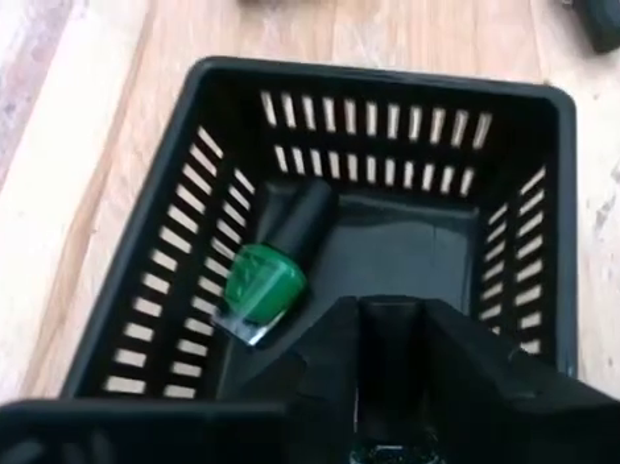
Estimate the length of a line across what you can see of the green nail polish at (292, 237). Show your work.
Physical size: about 6.3 cm
Endpoints: (230, 333), (326, 185)
Apparent size = sqrt((326 - 230)^2 + (333 - 185)^2) = 176 px
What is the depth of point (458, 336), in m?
0.079
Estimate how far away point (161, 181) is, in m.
0.117
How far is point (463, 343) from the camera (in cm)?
7.6
